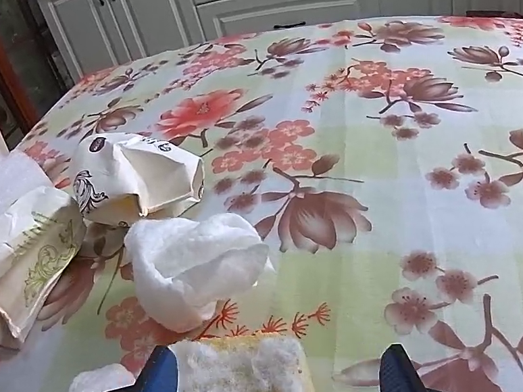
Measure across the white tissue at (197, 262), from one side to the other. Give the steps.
Physical size ≈ 4.3 cm
Edges: (194, 221), (202, 322)
Apparent size = √((202 - 194)² + (322 - 221)²) = 101 px
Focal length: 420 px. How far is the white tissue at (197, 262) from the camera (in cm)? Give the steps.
Distance from the camera = focal length × physical size / apparent size = 420 × 4.3 / 101 = 17.9 cm
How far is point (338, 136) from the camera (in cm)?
26.6
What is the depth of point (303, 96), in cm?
31.5
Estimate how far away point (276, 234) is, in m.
0.22
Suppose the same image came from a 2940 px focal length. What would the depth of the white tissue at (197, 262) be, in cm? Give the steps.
Distance from the camera = focal length × physical size / apparent size = 2940 × 4.3 / 101 = 125.2 cm
